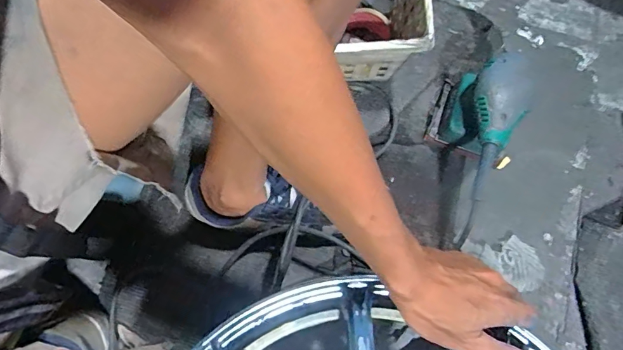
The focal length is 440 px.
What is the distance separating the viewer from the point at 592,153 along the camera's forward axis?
2.053 ft

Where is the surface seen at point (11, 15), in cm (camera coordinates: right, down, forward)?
(-18.9, -10.0, 27.7)

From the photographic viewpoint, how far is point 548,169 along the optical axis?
2.040ft

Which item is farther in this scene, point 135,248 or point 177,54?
point 135,248

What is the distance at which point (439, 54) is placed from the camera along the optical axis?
2.177 feet

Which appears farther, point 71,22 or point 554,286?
point 554,286

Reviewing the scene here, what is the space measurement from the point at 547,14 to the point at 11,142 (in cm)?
72.3

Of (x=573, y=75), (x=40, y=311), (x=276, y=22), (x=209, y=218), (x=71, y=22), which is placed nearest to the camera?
(x=276, y=22)

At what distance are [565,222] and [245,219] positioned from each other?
1.427 feet

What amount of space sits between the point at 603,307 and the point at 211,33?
60.8cm

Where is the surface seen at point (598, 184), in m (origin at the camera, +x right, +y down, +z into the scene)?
(0.399, 0.013, 0.612)

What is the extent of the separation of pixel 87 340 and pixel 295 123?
0.44 metres

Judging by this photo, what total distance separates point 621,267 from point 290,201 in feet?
1.47

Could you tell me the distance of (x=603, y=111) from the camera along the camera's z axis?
646 millimetres

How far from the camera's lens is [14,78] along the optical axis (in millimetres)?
294

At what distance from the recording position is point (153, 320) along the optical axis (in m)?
0.57

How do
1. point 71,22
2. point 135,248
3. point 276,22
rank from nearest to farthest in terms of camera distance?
point 276,22
point 71,22
point 135,248

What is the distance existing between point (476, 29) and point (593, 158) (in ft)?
0.83

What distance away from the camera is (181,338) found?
567mm

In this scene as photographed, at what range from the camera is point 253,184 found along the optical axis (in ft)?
1.63

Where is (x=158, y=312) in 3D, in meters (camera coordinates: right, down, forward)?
(-0.198, 0.179, 0.571)

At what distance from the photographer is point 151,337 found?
56.3 centimetres
